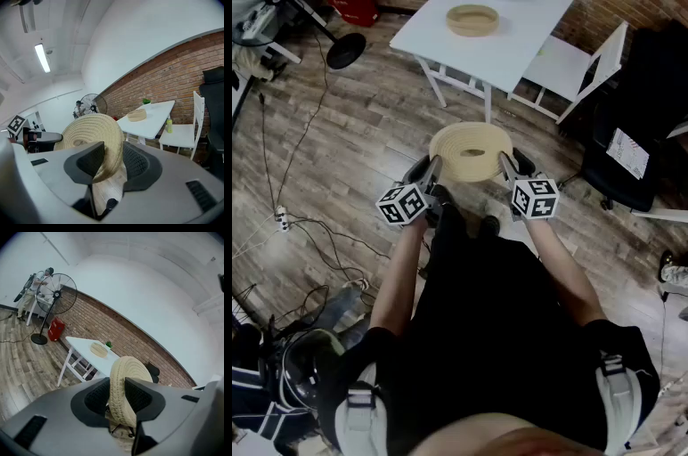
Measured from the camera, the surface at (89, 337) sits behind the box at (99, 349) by 72.0 cm.
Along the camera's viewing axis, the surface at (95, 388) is 7.3 cm out.
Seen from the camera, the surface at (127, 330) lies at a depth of 126.5 cm.
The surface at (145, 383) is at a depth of 7.9 cm.
